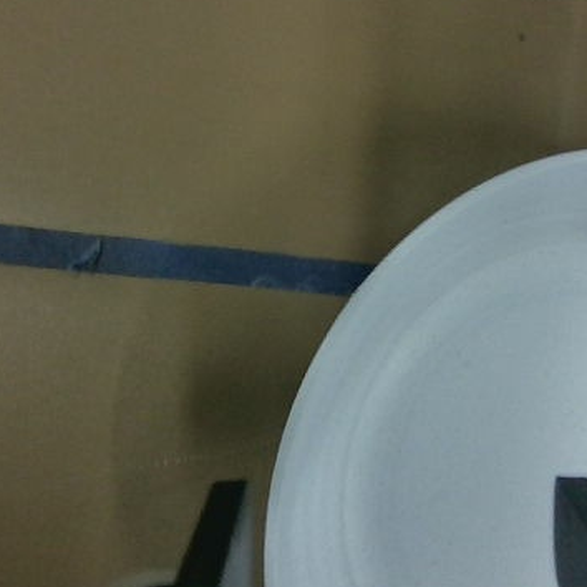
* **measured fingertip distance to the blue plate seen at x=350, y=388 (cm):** 5.4
